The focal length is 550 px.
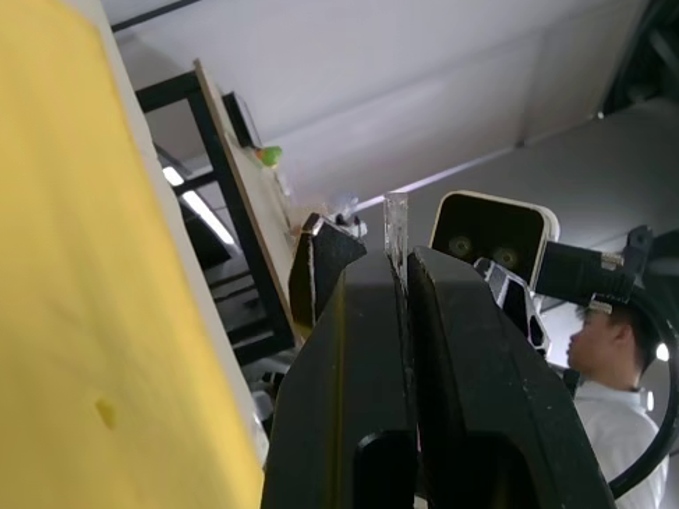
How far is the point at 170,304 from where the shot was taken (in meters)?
0.513

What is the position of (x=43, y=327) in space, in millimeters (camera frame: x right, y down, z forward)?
(-156, 38, 293)

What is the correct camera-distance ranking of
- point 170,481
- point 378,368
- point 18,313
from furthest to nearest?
point 170,481
point 18,313
point 378,368

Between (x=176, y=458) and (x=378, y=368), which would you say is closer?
(x=378, y=368)

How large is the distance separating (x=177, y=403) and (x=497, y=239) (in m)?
0.314

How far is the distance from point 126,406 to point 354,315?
12.60 inches

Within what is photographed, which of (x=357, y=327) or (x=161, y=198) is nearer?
(x=357, y=327)

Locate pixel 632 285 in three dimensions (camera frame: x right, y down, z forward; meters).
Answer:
(0.107, 0.011, 0.201)

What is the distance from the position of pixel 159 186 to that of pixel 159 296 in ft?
0.677

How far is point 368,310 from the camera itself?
0.073m

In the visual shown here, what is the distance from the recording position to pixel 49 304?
1.000 feet

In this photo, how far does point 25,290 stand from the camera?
287mm

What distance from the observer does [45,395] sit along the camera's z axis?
270 millimetres

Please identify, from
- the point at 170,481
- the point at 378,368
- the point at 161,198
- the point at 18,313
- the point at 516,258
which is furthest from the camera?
the point at 161,198

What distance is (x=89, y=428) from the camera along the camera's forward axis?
0.981 feet

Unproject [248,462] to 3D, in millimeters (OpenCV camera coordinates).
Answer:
(-91, 208, 565)

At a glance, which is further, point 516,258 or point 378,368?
point 516,258

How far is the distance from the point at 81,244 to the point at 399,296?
0.347 meters

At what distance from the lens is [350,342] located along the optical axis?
2.68 inches

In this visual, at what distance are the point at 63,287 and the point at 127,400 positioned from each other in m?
0.083

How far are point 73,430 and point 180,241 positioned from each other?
1.277 feet

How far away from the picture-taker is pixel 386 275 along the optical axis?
0.265ft

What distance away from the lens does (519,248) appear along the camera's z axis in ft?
0.693
